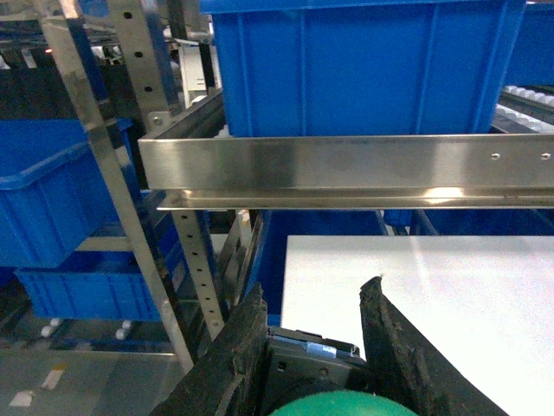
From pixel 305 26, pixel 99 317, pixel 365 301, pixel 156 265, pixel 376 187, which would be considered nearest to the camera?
pixel 365 301

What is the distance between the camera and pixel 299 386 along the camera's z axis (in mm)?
87

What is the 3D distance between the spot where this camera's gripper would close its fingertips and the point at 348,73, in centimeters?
34.5

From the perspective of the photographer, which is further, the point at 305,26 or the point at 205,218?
the point at 205,218

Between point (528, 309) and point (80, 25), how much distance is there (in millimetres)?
688

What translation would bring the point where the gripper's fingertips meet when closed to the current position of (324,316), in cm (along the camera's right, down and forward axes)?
(4.2, 10.5, 32.2)

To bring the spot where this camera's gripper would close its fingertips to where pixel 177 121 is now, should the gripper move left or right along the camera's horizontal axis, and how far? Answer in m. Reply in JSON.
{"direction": "left", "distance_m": 0.165}

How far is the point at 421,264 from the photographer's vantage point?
0.487m

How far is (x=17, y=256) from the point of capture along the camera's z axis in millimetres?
555

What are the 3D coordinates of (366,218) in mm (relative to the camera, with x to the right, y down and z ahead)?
(252, 20, 1043)

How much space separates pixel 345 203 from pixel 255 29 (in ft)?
0.752

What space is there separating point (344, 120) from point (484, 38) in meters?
0.165

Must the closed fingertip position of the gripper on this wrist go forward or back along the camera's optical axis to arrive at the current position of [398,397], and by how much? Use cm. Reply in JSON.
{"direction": "back", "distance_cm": 2.7}

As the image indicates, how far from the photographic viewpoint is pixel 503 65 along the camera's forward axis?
0.379 m

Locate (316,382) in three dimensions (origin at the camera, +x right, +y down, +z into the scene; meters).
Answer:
(0.009, 0.044, 0.089)

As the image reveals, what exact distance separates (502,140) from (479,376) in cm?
26.3

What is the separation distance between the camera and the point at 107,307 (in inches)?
37.94

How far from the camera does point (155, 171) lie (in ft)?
1.508

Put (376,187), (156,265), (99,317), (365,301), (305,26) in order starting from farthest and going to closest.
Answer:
(99,317) → (156,265) → (376,187) → (305,26) → (365,301)

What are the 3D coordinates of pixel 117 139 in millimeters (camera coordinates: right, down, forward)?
(-270, -118, 568)

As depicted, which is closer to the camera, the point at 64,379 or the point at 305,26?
the point at 305,26

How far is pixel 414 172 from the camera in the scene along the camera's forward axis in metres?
0.429

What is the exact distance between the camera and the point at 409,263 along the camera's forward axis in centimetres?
48.7

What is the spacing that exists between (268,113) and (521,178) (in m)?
0.322

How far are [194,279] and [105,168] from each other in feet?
1.085

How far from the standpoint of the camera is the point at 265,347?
0.085 meters

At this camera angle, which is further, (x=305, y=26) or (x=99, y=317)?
(x=99, y=317)
